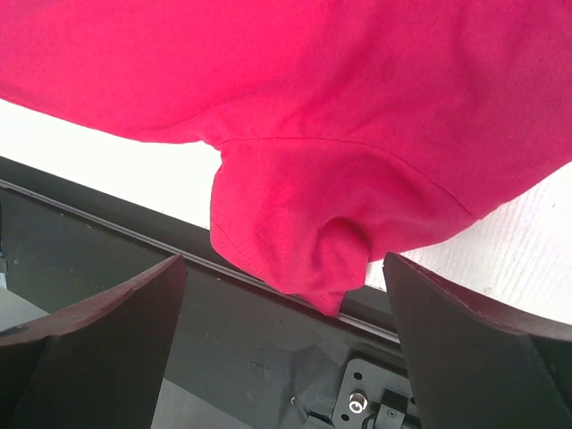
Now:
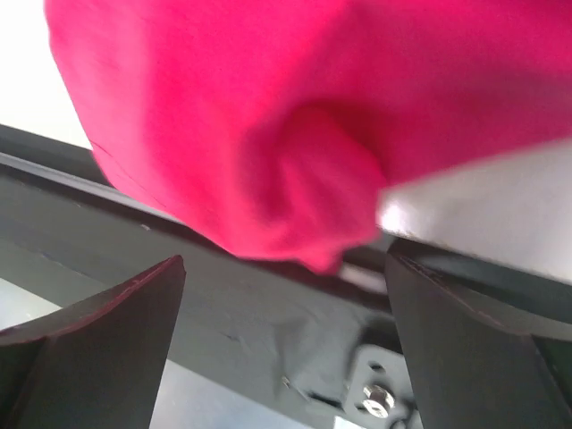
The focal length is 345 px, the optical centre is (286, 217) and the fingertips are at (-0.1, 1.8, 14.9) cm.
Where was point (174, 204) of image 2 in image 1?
[256, 261]
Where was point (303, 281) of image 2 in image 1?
[316, 318]
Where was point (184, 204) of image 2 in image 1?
[261, 261]
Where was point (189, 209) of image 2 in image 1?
[263, 264]
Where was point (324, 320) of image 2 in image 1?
[326, 346]
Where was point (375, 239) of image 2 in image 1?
[362, 294]
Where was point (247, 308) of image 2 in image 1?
[275, 339]
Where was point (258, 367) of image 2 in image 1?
[272, 392]
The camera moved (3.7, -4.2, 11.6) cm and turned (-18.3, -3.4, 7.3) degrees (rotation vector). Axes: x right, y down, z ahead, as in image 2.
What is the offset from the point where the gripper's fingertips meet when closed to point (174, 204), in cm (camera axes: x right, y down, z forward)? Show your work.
In image 1: (256, 261)
Lens distortion: small
Without the rotation = (256, 261) rotated by (18.3, 3.4, -7.3) degrees = (275, 152)
Shift in x = 275 - 174 = 101 px
Pixels from centre = 275 - 286 = -11 px
Depth = (focal length * move right - pixels from centre * move ahead) / shift = (345 * 3.7 - (-11) * 11.6) / 101 = (1276.5 - (-127.6)) / 101 = 1404.1 / 101 = 13.9 cm
Right of the camera = (x - centre x) * depth / focal length = (174 - 286) * 13.9 / 345 = -4.5 cm
Down from the camera = (y - centre y) * depth / focal length = (204 - 217) * 13.9 / 345 = -0.5 cm
Offset = (right, down, depth) - fingertips = (-4.5, -0.5, 13.9) - (-0.1, 1.8, 14.9) = (-4.4, -2.3, -1.0) cm
Between the fingers? no
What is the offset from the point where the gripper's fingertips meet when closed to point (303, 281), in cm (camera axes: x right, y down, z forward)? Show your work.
In image 1: (316, 318)
Lens distortion: small
Without the rotation = (316, 318) rotated by (18.3, 3.4, -7.3) degrees = (341, 200)
Shift in y = 200 - 281 = -81 px
Pixels from centre = 200 - 217 = -17 px
Depth = (focal length * move down - pixels from centre * move ahead) / shift = (345 * (-4.2) - (-17) * 11.6) / (-81) = (-1449 - (-197.2)) / (-81) = -1251.8 / (-81) = 15.5 cm
Right of the camera = (x - centre x) * depth / focal length = (303 - 286) * 15.5 / 345 = 0.8 cm
Down from the camera = (y - centre y) * depth / focal length = (281 - 217) * 15.5 / 345 = 2.9 cm
Offset = (right, down, depth) - fingertips = (0.8, 2.9, 15.5) - (-0.1, 1.8, 14.9) = (0.9, 1.1, 0.6) cm
Between the fingers? maybe
